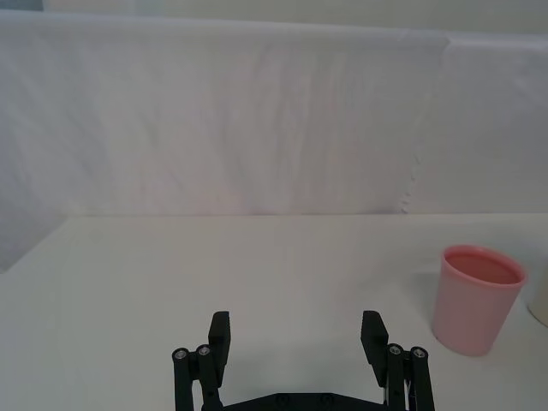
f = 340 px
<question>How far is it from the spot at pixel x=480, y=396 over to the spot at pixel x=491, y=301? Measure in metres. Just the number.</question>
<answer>0.081</answer>
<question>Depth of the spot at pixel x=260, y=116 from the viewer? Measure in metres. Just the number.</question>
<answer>0.541</answer>
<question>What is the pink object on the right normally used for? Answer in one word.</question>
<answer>Drinking</answer>
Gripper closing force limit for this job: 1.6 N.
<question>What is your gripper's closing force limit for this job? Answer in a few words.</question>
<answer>1.6 N</answer>
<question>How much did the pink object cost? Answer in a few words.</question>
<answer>Can't tell from the photo.</answer>
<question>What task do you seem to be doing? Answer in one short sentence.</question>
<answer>I may be about to pick something up, as my open gripper is empty over the white surface.</answer>
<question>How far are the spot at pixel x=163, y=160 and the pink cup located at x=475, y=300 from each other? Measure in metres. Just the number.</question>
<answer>0.474</answer>
